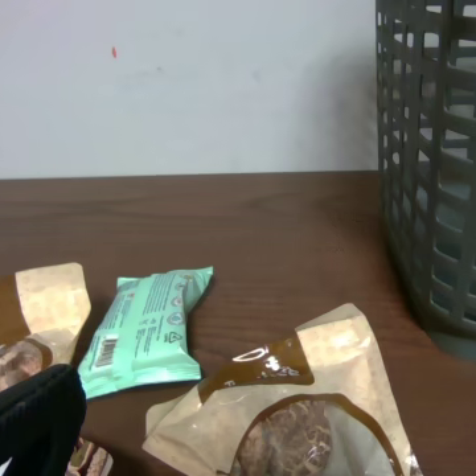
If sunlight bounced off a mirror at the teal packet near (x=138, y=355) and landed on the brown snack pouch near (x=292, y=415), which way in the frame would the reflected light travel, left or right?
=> right
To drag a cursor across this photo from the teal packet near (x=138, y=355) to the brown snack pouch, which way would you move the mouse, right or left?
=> right
